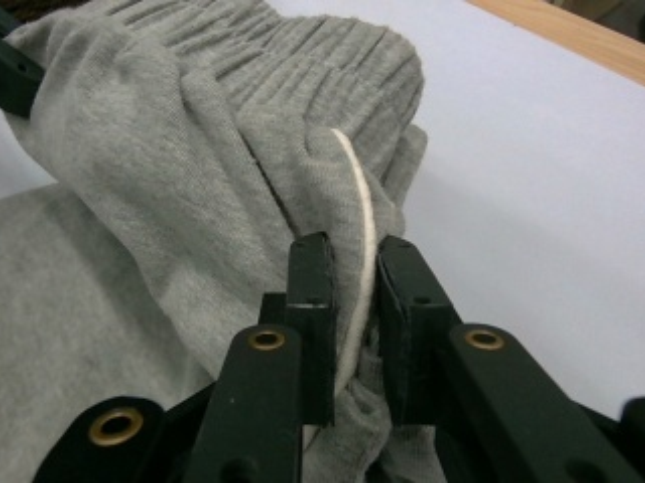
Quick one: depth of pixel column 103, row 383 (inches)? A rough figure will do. 6
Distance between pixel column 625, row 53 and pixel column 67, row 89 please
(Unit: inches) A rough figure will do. 16
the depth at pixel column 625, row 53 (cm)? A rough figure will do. 35
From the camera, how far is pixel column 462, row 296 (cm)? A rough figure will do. 20
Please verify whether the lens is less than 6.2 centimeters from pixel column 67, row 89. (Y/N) N
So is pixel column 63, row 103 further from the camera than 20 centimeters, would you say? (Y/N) N
